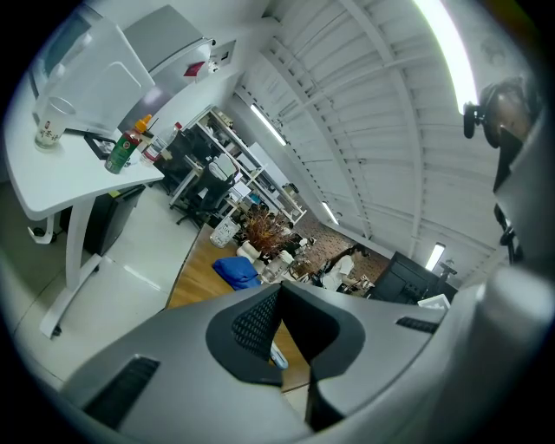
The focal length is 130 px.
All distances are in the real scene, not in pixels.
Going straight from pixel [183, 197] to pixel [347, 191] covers three hundred ninety centimetres.
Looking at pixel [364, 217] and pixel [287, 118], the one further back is pixel [364, 217].
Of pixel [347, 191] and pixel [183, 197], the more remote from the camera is pixel [347, 191].
